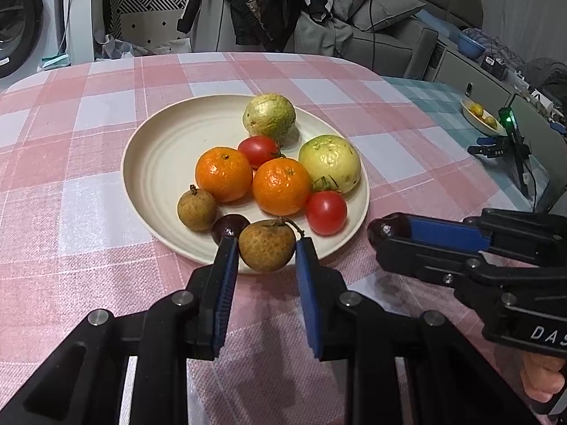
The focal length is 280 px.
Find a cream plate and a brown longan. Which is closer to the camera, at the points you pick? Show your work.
Cream plate: pixel (164, 159), depth: about 22.5 cm
Brown longan: pixel (266, 246), depth: about 11.1 cm
Depths: 11.1 < 22.5
Closer: brown longan
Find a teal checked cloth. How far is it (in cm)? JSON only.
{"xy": [433, 95], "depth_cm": 83.3}
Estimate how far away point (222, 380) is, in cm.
11.8
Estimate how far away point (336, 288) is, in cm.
8.7
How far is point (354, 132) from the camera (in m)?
0.33
